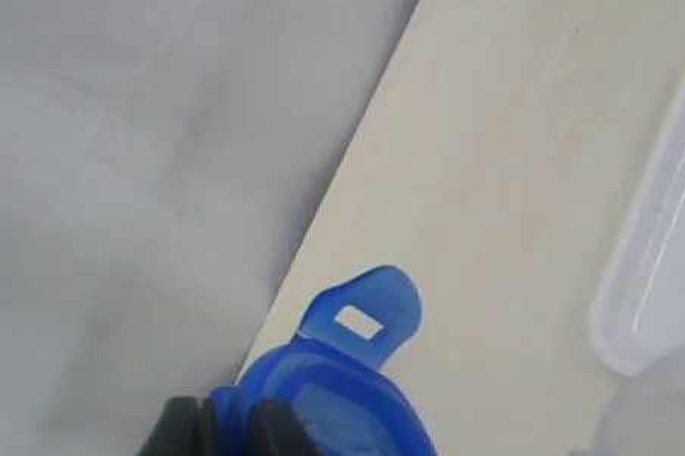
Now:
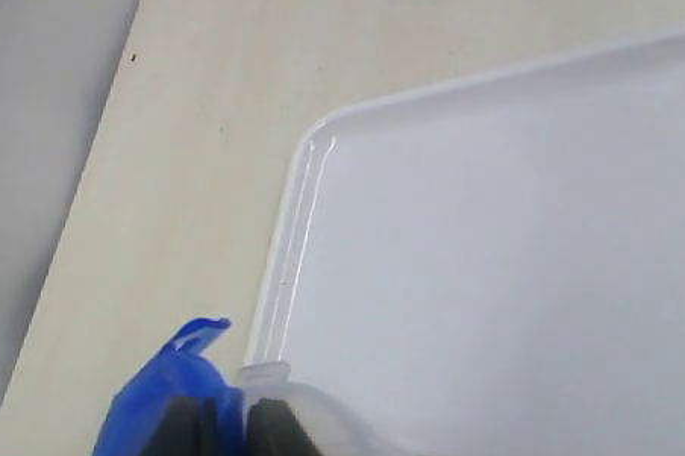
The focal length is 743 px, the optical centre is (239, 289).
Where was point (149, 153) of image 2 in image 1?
[474, 52]
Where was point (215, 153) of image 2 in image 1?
[568, 55]
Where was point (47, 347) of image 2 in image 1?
[331, 249]
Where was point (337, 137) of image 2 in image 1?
out of view
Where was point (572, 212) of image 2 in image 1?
out of view
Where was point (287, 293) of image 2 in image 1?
[665, 222]
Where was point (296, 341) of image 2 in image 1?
[673, 279]
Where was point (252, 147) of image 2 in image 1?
[622, 50]
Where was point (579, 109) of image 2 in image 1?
out of view
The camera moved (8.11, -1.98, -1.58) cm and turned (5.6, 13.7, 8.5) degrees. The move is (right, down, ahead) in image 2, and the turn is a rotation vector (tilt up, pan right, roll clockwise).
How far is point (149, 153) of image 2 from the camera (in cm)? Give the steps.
In image 1: (474, 52)
Lens distortion: small
Without the rotation = (474, 52) rotated by (-5.6, -13.7, -8.5) degrees = (256, 120)
Disparity in x = 256 − 149 = 107 px
Pixels from centre = 256 − 239 = 17 px
Depth = (focal length × move right − pixels from centre × move ahead) / disparity = (743 × 8.11 − 17 × (-1.58)) / 107 = (6025.73 − (-26.86)) / 107 = 6052.59 / 107 = 56.6 cm
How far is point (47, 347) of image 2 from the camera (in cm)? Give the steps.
In image 1: (331, 249)
Lens distortion: small
Without the rotation = (331, 249) rotated by (-5.6, -13.7, -8.5) degrees = (151, 322)
Disparity in x = 151 − 47 = 104 px
Pixels from centre = 151 − 239 = -88 px
Depth = (focal length × move right − pixels from centre × move ahead) / disparity = (743 × 8.11 − (-88) × (-1.58)) / 104 = (6025.73 − 139.04) / 104 = 5886.69 / 104 = 56.6 cm
